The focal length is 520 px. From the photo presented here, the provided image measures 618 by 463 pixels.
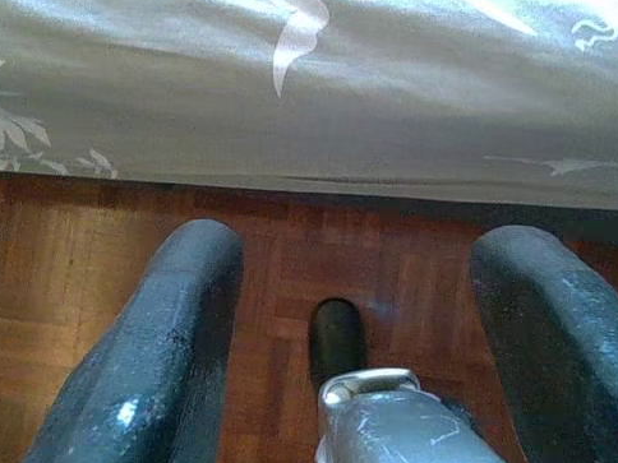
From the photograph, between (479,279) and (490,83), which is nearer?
(479,279)

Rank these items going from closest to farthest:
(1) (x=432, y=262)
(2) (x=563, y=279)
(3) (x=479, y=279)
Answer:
(2) (x=563, y=279) → (3) (x=479, y=279) → (1) (x=432, y=262)

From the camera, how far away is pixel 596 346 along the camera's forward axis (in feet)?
0.208

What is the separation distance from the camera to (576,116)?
273 millimetres

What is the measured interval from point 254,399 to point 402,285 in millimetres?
244

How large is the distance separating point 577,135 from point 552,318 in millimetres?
250

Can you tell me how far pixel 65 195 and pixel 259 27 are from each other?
1.694 ft

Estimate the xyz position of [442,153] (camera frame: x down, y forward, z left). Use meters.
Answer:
(-0.049, 0.323, -0.084)

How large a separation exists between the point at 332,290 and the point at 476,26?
464mm

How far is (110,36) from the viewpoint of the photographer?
279mm

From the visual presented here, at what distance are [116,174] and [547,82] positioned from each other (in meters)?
0.315

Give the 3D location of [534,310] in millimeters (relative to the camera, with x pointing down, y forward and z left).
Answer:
(12, 78, -34)

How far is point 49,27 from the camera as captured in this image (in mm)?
282

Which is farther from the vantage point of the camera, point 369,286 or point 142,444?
point 369,286

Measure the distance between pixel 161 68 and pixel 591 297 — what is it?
26.9 centimetres

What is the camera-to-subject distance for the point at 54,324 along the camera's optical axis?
2.259ft

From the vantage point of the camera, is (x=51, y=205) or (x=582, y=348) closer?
(x=582, y=348)

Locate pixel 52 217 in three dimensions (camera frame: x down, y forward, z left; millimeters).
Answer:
(-18, 689, 338)

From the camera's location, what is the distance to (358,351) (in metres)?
0.624

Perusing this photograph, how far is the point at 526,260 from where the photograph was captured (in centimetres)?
8.4

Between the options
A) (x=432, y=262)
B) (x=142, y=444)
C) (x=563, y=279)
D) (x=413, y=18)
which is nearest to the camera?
(x=142, y=444)

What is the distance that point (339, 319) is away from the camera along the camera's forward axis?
2.117 ft

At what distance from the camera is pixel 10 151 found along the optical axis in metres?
0.409
